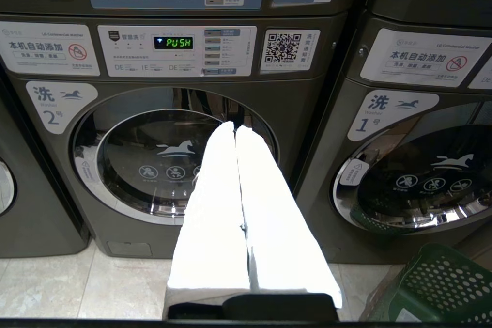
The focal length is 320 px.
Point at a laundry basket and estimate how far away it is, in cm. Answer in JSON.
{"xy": [443, 290], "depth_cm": 107.6}
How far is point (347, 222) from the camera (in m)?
1.02
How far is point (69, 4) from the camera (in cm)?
51.4
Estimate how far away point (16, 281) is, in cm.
119.6
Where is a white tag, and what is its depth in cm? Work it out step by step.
Pixel: (428, 59)
Edge pixels: (369, 54), (475, 63)
Span in the image = √((475 − 369)² + (63 − 54)²) = 106 px
True span ≈ 19.2 cm
Depth = focal length × true span / span in the image = 320 × 19.2 / 106 = 58.0 cm
